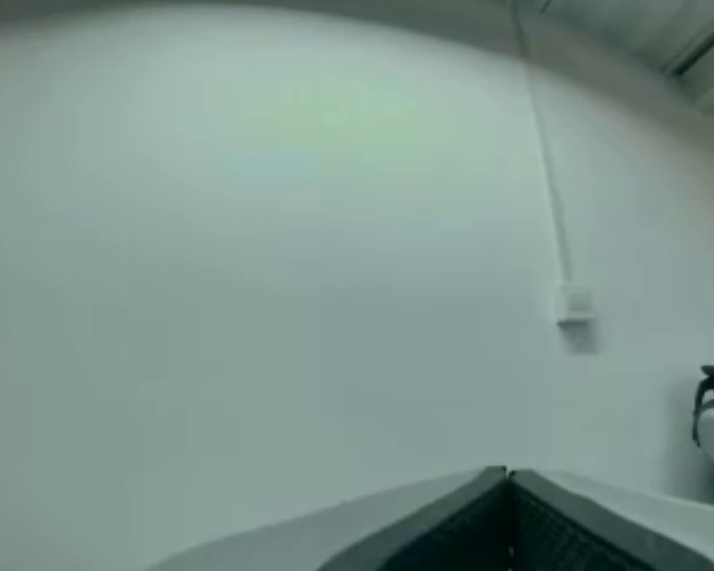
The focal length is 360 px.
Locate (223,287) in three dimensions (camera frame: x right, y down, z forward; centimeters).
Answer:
(-26.1, 0.4, 74.5)

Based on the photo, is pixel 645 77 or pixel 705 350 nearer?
pixel 705 350

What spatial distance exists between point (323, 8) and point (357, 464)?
1276mm

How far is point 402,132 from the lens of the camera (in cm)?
90.5

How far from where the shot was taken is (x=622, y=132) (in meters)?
1.023

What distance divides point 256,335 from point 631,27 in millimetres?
1981

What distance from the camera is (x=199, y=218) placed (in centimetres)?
79.2

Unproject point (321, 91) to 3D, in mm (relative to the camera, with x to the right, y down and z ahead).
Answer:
(-118, -497, 931)

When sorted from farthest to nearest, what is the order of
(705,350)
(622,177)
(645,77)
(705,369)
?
(645,77), (622,177), (705,350), (705,369)

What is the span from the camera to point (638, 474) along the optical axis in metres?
0.622

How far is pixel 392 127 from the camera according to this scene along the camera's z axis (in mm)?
909

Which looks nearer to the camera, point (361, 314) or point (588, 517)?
point (588, 517)

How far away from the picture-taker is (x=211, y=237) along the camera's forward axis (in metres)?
0.779

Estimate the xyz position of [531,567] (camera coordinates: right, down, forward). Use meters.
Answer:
(0.042, 0.081, 0.077)

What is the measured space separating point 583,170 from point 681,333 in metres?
0.606

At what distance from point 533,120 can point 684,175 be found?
0.739m

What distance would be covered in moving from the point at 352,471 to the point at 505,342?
40.9cm

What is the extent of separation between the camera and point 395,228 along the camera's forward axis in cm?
81.0

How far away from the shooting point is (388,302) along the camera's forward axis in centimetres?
75.1

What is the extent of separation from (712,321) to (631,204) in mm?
504

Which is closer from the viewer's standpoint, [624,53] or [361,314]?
[361,314]

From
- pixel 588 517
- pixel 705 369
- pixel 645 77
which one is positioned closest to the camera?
pixel 588 517

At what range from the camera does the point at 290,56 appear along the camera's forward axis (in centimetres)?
97.2
